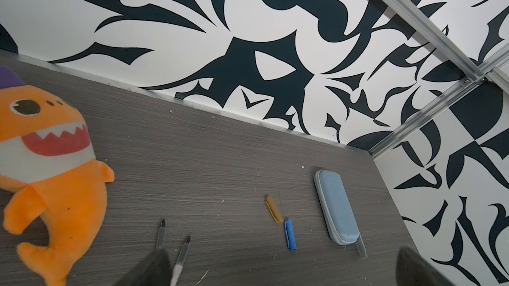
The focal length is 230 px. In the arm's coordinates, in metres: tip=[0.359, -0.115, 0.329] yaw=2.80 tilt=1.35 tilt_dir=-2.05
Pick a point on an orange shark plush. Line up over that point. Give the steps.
Orange shark plush: pixel (19, 133)
Going straight down, the gripper lands: below the image
Error right in the image ~ -0.198 m
Error up in the image ~ 0.152 m
Image right, in the arm's axes = (cos(yaw), sin(yaw)) = (cos(2.80), sin(2.80)) = (-0.942, 0.335)
Image up, in the arm's axes = (-sin(yaw), cos(yaw)) = (-0.335, -0.942)
Move = error right * image right + error up * image up = -0.198 * (-0.942, 0.335) + 0.152 * (-0.335, -0.942) = (0.136, -0.210) m
Target = tip + move = (0.359, -0.115) + (0.136, -0.210) = (0.495, -0.325) m
Distance to move = sqrt(0.136**2 + (-0.210)**2) = 0.250 m
Lined up before the move (within 0.02 m)? 0.250 >= 0.02, so no
